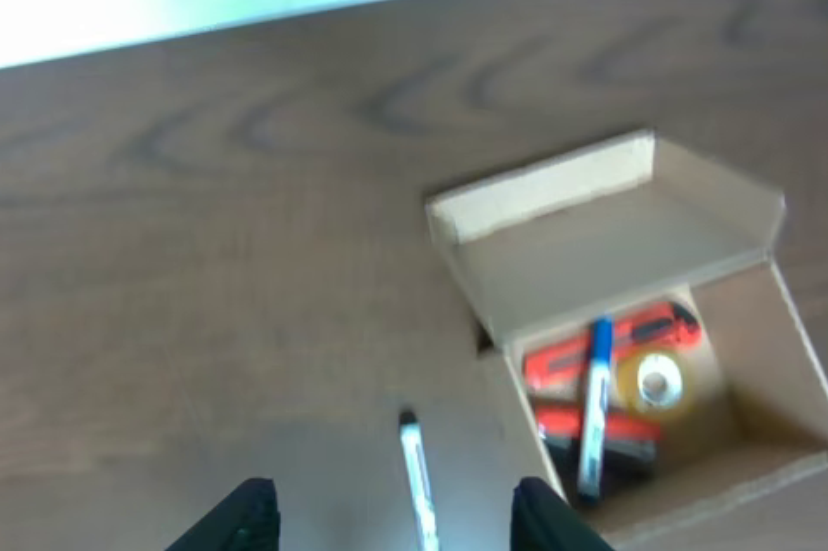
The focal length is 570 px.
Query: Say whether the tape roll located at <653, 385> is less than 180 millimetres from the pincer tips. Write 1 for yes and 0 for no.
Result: 0
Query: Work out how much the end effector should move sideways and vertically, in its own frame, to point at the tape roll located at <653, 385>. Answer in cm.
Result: right 21.3, down 18.1
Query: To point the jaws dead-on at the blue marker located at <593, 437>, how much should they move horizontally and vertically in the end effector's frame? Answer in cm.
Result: right 15.1, down 19.4
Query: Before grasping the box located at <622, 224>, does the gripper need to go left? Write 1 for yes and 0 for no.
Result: 0
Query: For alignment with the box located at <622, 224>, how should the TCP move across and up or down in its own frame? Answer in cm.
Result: right 18.2, down 6.1
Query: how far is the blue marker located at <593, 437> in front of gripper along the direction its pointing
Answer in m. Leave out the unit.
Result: 0.258
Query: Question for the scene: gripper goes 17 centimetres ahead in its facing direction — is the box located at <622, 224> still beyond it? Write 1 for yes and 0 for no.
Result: 1
